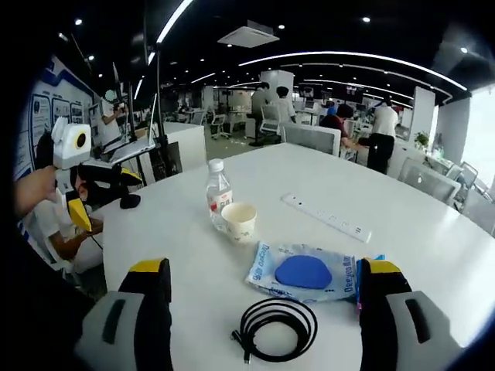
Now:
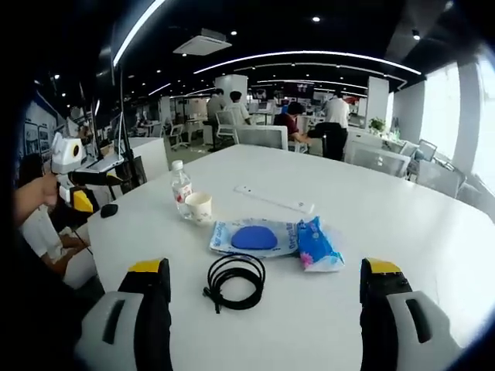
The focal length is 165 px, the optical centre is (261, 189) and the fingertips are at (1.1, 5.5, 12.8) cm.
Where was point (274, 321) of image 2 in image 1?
out of view
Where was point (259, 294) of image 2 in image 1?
[302, 349]
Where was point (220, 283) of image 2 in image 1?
[255, 329]
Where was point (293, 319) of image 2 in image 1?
out of view
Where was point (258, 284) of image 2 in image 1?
[303, 336]
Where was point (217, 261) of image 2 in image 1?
[257, 304]
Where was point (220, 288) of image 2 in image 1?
[253, 334]
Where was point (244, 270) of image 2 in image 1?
[287, 315]
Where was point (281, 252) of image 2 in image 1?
[335, 295]
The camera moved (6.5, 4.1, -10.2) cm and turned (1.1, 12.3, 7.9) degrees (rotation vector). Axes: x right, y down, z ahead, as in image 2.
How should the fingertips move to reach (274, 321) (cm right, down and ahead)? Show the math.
Match in image 1: out of view, so can't triangulate
Estimated depth ≈ 22.6 cm
Right of the camera ≈ 2.5 cm
Down from the camera ≈ 24.2 cm
Offset = (right, down, depth) − fingertips = (2.5, 24.2, 22.6) − (1.1, 5.5, 12.8) = (1.4, 18.7, 9.8) cm
If I closed now, would that point be between the fingertips? no
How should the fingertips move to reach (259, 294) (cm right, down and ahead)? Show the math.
Match in image 1: (302, 349)
Lens distortion: too large to triangulate
Estimated depth ≈ 26.9 cm
Right of the camera ≈ -0.3 cm
Down from the camera ≈ 20.2 cm
Offset = (right, down, depth) − fingertips = (-0.3, 20.2, 26.9) − (1.1, 5.5, 12.8) = (-1.4, 14.7, 14.1) cm
If I closed now, would that point be between the fingertips? no
